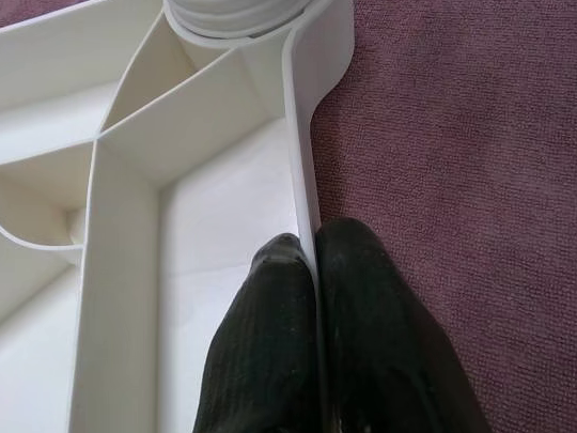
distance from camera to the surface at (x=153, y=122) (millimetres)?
129 mm
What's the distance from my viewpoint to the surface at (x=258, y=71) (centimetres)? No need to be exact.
13 cm
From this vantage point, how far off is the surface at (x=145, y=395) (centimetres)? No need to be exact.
12 cm
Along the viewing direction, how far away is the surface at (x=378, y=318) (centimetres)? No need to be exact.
6 cm
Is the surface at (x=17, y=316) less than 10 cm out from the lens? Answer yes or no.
no
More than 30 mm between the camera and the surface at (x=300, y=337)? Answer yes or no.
yes
